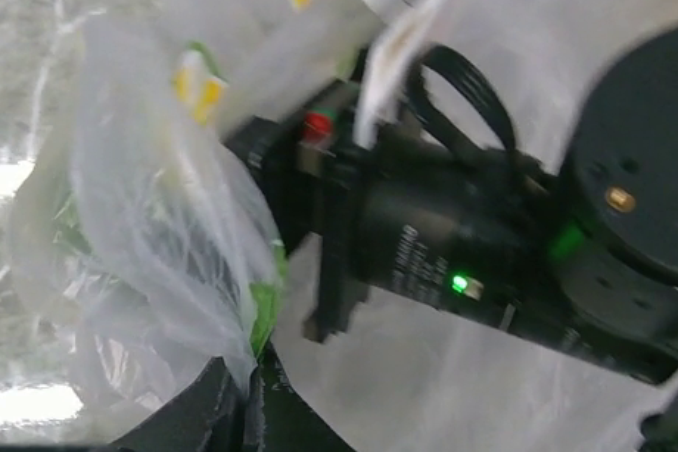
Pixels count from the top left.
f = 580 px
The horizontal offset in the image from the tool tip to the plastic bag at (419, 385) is 9.9 centimetres to the right.
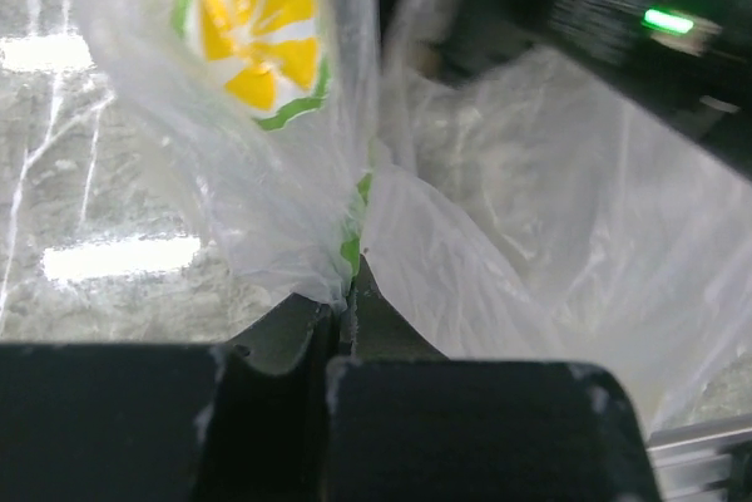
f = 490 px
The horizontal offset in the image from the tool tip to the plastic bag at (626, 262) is 17.2 centimetres to the right.
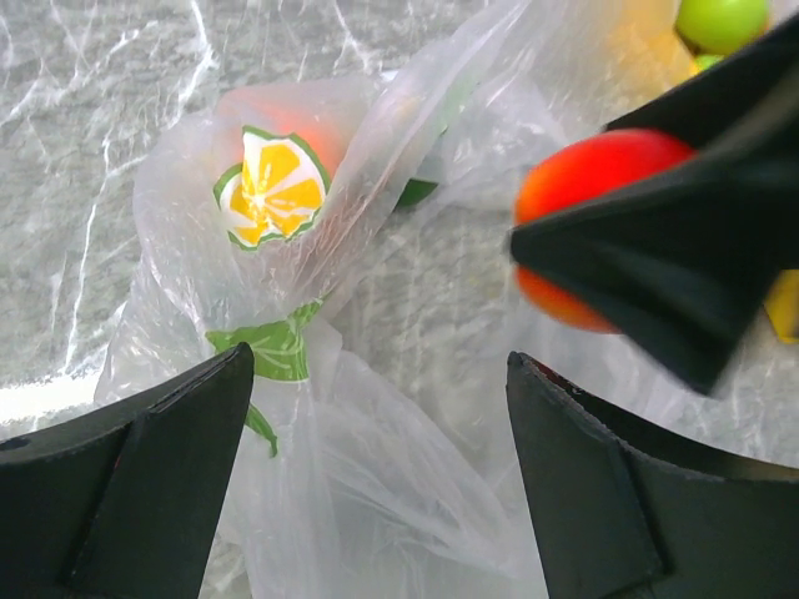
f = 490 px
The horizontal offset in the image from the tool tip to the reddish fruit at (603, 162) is 7.6 centimetres to the right.
